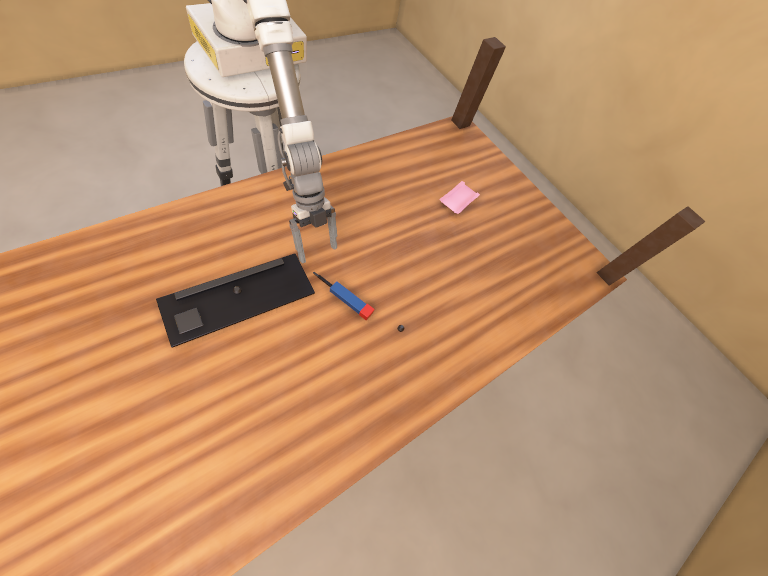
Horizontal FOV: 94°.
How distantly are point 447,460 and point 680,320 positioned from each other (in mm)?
1710

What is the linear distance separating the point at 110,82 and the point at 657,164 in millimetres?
3227

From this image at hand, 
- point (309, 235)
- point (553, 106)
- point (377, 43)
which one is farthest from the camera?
point (377, 43)

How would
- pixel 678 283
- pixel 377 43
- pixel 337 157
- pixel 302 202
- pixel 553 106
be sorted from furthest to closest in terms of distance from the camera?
pixel 377 43, pixel 553 106, pixel 678 283, pixel 337 157, pixel 302 202

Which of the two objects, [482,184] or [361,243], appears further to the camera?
[482,184]

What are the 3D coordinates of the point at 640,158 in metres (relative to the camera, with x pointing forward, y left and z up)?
(2.016, -1.437, 0.725)

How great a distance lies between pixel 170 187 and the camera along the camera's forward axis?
6.313 ft

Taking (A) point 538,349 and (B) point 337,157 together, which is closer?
(B) point 337,157

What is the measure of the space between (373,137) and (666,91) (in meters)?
1.604

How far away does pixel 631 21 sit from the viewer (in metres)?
1.797

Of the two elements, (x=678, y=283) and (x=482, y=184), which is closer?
(x=482, y=184)

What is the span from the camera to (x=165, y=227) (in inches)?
36.73

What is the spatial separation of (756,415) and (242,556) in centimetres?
260.0

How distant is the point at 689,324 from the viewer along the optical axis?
2.148 meters

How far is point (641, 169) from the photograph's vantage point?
203.5 cm

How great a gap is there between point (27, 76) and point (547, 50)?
9.936ft

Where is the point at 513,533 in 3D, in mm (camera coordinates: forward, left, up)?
(1449, -521, -988)

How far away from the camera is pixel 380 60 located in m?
2.854

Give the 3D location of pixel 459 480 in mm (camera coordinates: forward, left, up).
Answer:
(1504, -316, -805)

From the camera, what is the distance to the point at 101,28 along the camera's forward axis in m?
2.059

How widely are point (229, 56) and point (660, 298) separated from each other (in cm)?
254.0

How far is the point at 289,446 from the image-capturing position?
74.7cm

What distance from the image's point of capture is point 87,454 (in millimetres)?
678
